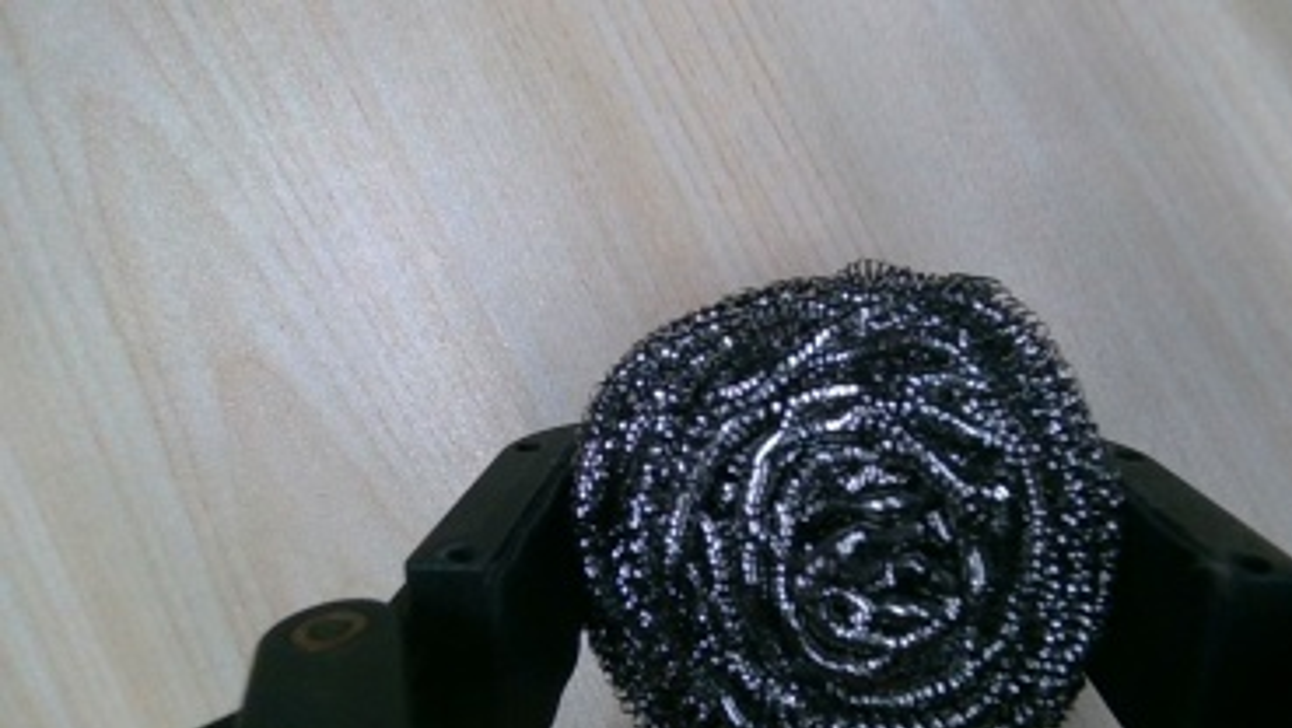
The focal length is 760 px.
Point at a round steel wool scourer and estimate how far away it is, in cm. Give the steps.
Position in the image: (849, 491)
Opposite edges: (592, 605), (1113, 481)
Apparent span = √((1113 - 592)² + (605 - 481)²) = 536 px
Actual span ≈ 4.7 cm
Depth = focal length · actual span / apparent span = 760 · 4.7 / 536 = 6.7 cm
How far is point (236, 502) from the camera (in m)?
0.112
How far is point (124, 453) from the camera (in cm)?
11.2
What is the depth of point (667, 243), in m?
0.110
